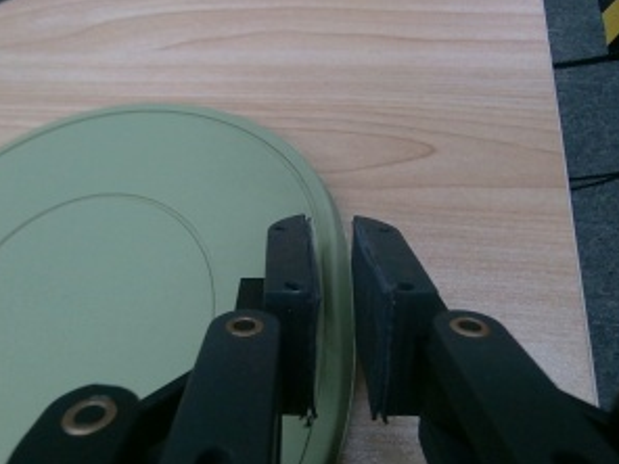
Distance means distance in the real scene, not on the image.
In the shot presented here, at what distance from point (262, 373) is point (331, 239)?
55 millimetres

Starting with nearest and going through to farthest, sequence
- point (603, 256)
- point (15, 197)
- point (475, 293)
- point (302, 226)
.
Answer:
point (302, 226) < point (475, 293) < point (15, 197) < point (603, 256)

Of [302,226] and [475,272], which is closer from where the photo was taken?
[302,226]

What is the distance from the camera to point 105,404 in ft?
0.18

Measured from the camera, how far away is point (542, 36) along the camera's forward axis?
162 mm

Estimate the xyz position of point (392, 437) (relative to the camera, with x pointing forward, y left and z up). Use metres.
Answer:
(0.109, -0.020, -0.049)

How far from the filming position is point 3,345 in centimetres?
10.8

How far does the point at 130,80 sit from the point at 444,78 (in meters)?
0.12

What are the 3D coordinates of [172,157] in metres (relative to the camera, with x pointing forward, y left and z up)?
(0.150, 0.046, 0.025)

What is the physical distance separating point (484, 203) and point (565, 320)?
1.51 inches

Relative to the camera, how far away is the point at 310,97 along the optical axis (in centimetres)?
16.1

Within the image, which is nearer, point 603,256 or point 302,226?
point 302,226

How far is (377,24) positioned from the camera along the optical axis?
0.17 meters

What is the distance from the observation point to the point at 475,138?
5.78 inches

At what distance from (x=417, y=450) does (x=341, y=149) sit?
0.09 m

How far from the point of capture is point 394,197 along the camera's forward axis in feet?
0.46

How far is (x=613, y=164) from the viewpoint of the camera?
87.3 cm

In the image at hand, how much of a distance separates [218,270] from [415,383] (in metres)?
0.06

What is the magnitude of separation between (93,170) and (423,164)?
109 mm

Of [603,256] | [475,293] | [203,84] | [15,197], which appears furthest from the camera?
[603,256]

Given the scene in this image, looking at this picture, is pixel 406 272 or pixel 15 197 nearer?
pixel 406 272

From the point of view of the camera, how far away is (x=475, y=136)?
147mm

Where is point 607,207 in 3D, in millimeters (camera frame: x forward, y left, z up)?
(840, -538, 44)
